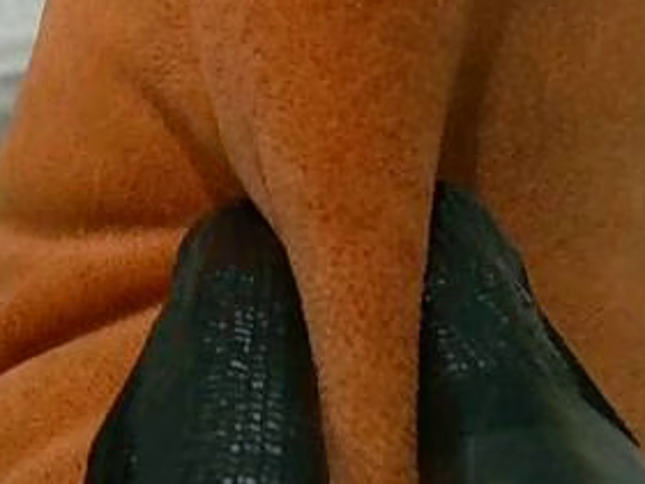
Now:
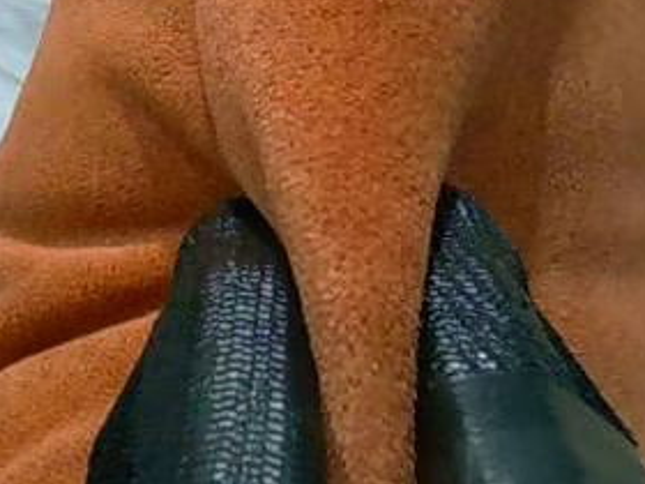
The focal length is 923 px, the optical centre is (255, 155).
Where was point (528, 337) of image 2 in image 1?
on the gripper
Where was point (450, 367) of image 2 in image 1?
on the gripper
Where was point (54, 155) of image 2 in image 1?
moved
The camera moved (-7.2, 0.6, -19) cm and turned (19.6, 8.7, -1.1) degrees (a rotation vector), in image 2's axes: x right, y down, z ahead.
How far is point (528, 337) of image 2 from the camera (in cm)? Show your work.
Same point in image 1: it moves with the camera, so can't triangulate
Estimated depth ≈ 6.2 cm
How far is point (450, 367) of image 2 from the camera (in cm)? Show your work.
Same point in image 1: it moves with the camera, so can't triangulate
Estimated depth ≈ 6.0 cm
